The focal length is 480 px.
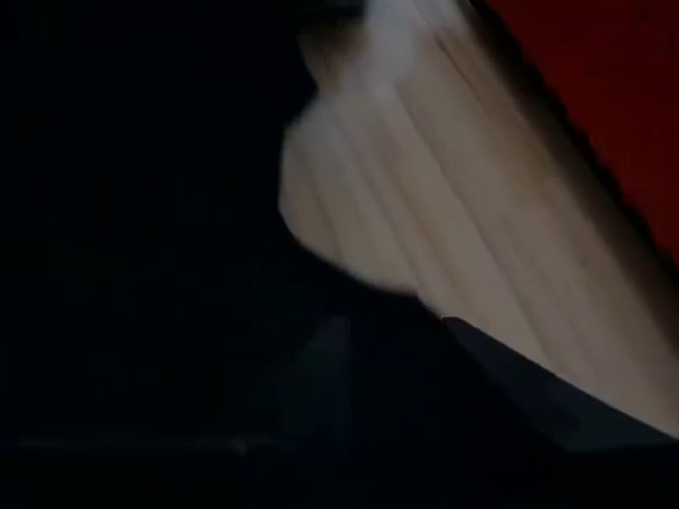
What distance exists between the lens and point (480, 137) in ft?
1.104

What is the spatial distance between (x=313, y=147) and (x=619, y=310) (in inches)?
8.44

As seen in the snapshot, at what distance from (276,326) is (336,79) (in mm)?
187

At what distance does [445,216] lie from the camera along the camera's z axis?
28.9cm

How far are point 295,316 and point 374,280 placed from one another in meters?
0.049

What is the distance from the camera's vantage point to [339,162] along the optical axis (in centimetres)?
28.8

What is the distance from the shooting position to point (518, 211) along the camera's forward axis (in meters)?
0.309

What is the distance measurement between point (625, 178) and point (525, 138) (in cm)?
8.6

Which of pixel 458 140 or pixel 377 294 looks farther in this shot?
pixel 458 140

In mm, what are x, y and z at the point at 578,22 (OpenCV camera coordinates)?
(152, -147, 294)

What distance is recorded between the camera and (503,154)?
0.334 m

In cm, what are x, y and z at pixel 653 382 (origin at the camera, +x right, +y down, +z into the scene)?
(18.2, 7.4, 26.8)

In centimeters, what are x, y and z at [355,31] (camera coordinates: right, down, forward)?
(1.3, -17.0, 36.0)

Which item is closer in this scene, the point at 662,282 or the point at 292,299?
the point at 292,299

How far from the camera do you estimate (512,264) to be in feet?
0.930

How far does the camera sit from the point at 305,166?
278 mm

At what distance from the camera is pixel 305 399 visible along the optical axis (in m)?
0.066

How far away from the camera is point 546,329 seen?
266 mm

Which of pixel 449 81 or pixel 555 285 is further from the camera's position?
pixel 449 81

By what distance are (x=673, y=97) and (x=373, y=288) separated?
0.625 ft

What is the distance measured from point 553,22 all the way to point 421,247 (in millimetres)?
184
